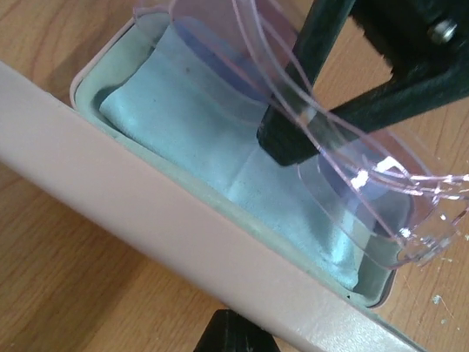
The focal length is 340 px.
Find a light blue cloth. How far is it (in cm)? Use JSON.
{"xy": [160, 110], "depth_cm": 14.5}
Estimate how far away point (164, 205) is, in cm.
6.2
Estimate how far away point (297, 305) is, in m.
0.068
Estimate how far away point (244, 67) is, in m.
0.158
